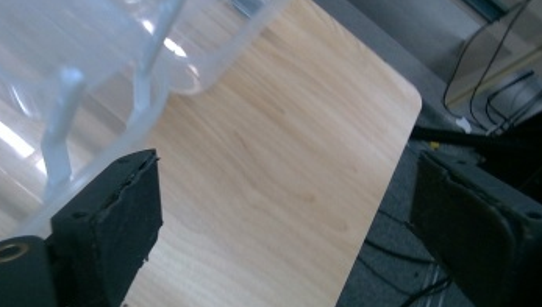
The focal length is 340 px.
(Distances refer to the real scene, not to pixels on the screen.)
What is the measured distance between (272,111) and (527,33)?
129.0 centimetres

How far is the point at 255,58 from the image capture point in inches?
14.64

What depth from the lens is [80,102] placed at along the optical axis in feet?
0.896

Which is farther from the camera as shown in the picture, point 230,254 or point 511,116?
point 511,116

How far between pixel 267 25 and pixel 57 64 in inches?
9.00

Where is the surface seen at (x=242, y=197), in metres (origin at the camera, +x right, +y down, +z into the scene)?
(-0.025, 0.039, 0.303)

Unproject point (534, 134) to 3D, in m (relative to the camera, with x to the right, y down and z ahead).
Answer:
(0.897, -0.065, 1.183)

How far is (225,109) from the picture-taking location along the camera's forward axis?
1.086 feet

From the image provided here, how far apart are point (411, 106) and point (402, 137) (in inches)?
2.32

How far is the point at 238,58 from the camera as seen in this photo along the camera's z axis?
0.361 metres

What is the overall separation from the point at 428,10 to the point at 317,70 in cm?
174.2

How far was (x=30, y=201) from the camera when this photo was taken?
0.755 ft

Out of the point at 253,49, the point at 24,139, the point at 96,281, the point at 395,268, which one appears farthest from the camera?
the point at 395,268

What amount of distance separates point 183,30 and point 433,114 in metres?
1.369

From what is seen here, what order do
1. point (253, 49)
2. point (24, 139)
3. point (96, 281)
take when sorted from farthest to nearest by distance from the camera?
1. point (253, 49)
2. point (24, 139)
3. point (96, 281)

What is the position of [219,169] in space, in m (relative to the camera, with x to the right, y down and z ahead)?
(-0.047, 0.014, 0.304)

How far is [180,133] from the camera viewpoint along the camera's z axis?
0.302 meters

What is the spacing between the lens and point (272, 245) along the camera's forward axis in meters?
0.296

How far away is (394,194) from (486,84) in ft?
1.978

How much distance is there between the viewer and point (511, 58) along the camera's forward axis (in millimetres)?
1294

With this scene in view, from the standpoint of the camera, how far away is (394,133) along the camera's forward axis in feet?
1.362

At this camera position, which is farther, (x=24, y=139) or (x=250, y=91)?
(x=250, y=91)
